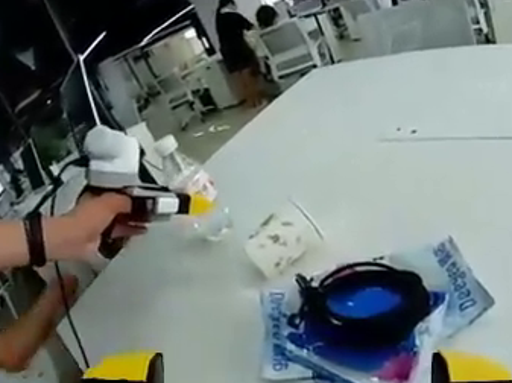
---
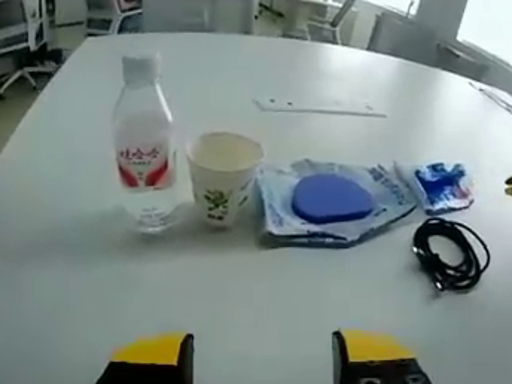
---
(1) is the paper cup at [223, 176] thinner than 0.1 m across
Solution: yes
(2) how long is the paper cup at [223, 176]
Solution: 0.095 m
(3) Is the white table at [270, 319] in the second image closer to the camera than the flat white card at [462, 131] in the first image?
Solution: yes
